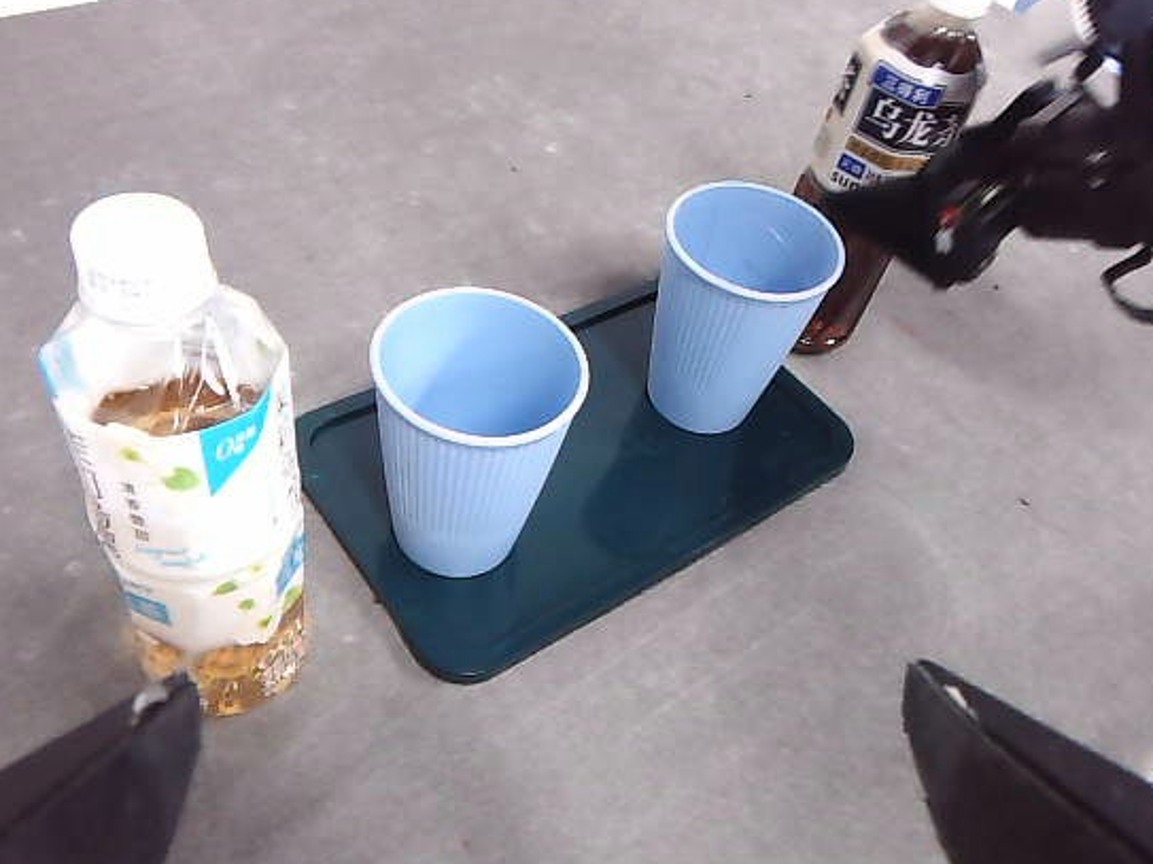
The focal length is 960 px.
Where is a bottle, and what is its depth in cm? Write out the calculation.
Location: (164, 368)
Edges: (84, 483), (291, 417)
Size in pixels = √((291 − 84)² + (483 − 417)²) = 217 px
Physical size ≈ 5.9 cm
Depth = focal length × physical size / size in pixels = 960 × 5.9 / 217 = 26.1 cm
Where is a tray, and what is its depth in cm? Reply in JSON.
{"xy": [646, 495], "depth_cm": 47.7}
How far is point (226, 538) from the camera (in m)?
0.289
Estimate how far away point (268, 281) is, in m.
0.533
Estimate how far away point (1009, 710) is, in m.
0.105
